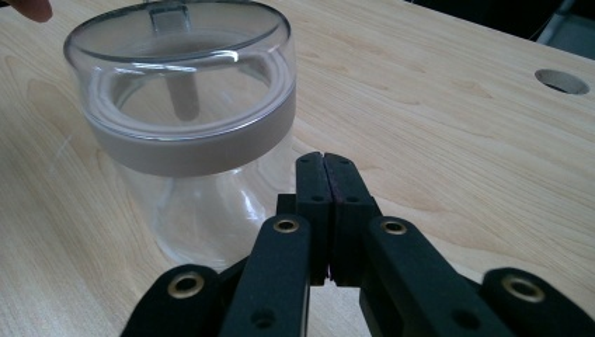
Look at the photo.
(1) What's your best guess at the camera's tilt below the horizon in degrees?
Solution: Around 47 degrees.
